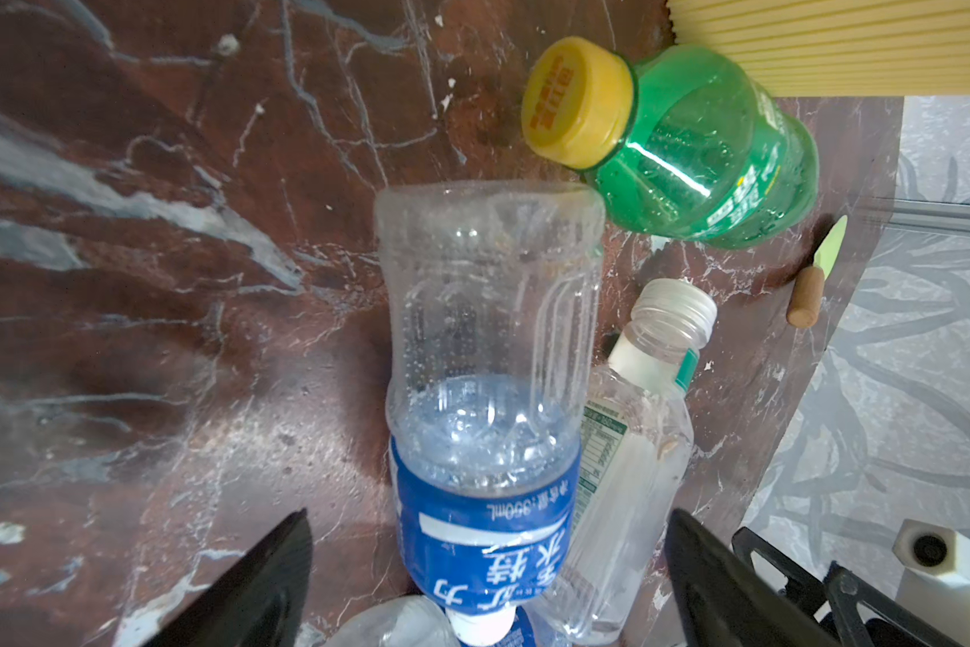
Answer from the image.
**Question:** If a hook dragged the green bottle located at column 700, row 163 horizontally until it reached the nearer side edge of the picture, would it move left or right?
a) left b) right
**Answer:** b) right

**Question:** Would the green bottle located at column 700, row 163 have to move rightward in the picture to reach its centre?
a) no b) yes
**Answer:** a) no

